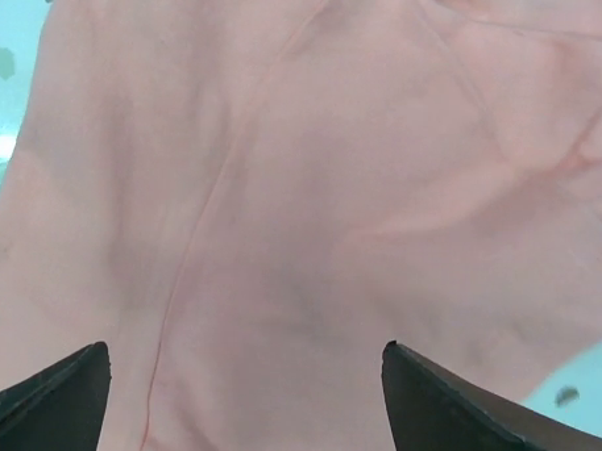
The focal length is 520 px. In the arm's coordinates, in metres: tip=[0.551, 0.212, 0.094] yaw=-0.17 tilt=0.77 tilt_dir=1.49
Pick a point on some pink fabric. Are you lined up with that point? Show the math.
Pink fabric: at (281, 171)
Going straight down, the gripper lands at: (260, 315)
Gap right in the image: about 0.008 m
Gap up in the image: about 0.059 m
Image right, in the arm's axes = (cos(yaw), sin(yaw)) = (cos(-0.17), sin(-0.17)) = (0.986, -0.169)
Image up, in the arm's axes = (-sin(yaw), cos(yaw)) = (0.169, 0.986)
Move = gap right * image right + gap up * image up = 0.008 * (0.986, -0.169) + 0.059 * (0.169, 0.986) = (0.018, 0.057) m
Target = tip + move = (0.551, 0.212) + (0.018, 0.057) = (0.569, 0.269) m
Distance to move = sqrt(0.018^2 + 0.057^2) = 0.060 m
Lined up (within 0.02 m)? 0.060 >= 0.02, so no
